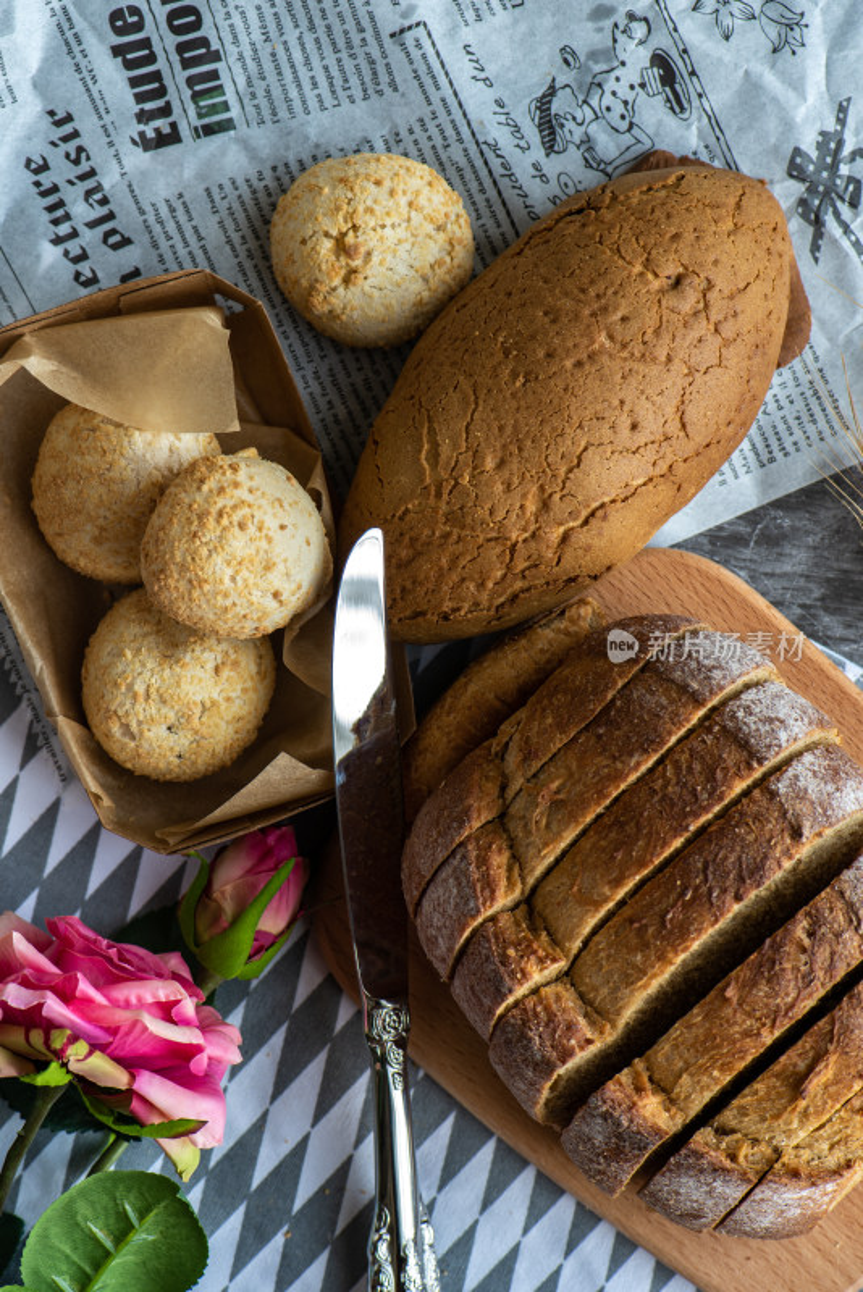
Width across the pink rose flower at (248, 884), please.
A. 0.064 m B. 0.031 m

B. 0.031 m

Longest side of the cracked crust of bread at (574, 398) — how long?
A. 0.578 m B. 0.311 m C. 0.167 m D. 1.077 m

C. 0.167 m

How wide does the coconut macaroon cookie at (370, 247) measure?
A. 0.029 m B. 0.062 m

B. 0.062 m

